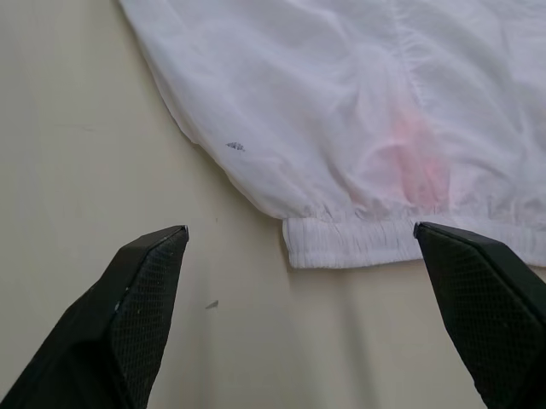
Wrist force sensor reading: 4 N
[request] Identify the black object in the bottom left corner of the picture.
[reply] It is one of the gripper's fingers, with a textured inner pad.
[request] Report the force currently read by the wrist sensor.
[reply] The wrist force sensor reads 4 N.
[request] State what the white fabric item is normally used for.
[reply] Being worn as clothing
[request] Less than 40 centimetres from the camera: is that where the pinkish stain near (x=409, y=158) is?
[reply] yes
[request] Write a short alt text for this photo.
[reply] A white garment with an elastic edge and a pink stain lies on a pale surface between two black gripper fingers.
